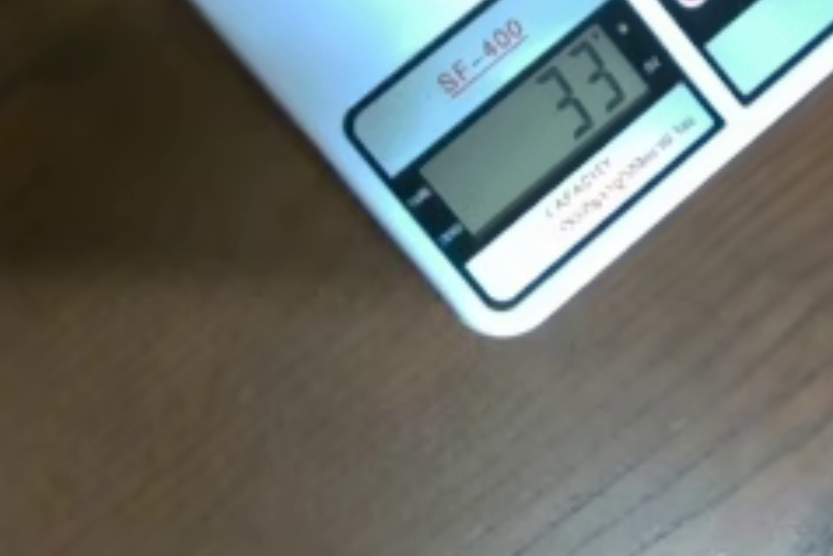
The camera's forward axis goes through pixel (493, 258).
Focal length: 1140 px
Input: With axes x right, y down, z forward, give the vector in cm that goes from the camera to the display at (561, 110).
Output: 1.4, -3.2, 25.2
